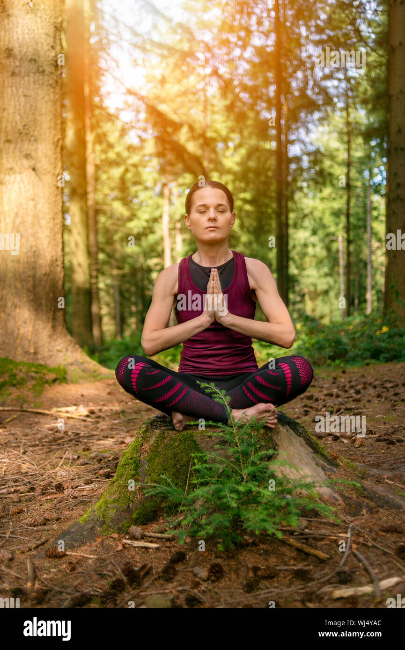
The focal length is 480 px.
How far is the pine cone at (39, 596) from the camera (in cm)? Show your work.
Edges: (43, 588), (33, 606)
True size: about 9.7 cm
Apparent size = sqrt((43 - 33)^2 + (606 - 588)^2) = 21 px
Depth = focal length * true size / apparent size = 480 * 9.7 / 21 = 221.7 cm
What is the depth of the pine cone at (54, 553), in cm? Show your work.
Edges: (44, 552), (65, 552)
True size: about 11.5 cm
Apparent size = 65 - 44 = 21 px
Depth = focal length * true size / apparent size = 480 * 11.5 / 21 = 262.9 cm
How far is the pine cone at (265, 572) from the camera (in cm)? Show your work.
Edges: (252, 572), (277, 572)
True size: about 11.8 cm
Apparent size = 277 - 252 = 25 px
Depth = focal length * true size / apparent size = 480 * 11.8 / 25 = 226.6 cm
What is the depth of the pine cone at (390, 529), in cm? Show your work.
Edges: (379, 529), (404, 529)
True size: about 14.1 cm
Apparent size = 404 - 379 = 25 px
Depth = focal length * true size / apparent size = 480 * 14.1 / 25 = 270.7 cm
